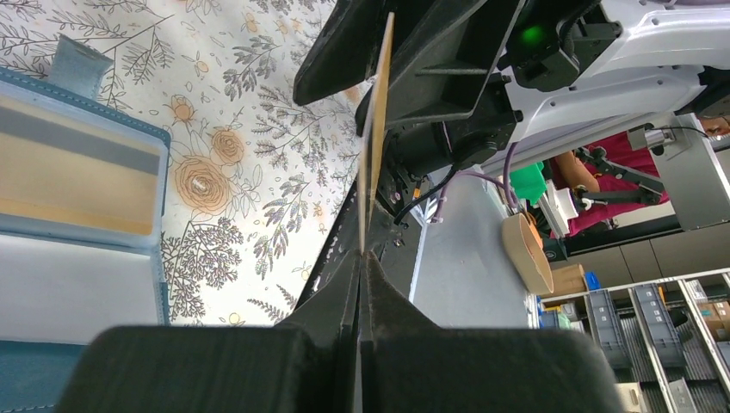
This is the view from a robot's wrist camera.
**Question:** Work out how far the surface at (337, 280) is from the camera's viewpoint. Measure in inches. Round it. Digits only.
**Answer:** 4

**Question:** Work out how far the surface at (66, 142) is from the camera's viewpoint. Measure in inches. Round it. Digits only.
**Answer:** 7

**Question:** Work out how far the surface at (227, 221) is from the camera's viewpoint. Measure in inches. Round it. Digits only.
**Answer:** 10

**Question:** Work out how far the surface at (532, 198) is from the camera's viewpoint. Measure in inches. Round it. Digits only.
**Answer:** 39

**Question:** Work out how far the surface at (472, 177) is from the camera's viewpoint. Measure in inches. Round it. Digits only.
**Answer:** 29

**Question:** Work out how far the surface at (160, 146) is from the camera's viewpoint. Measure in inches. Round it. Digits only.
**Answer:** 9

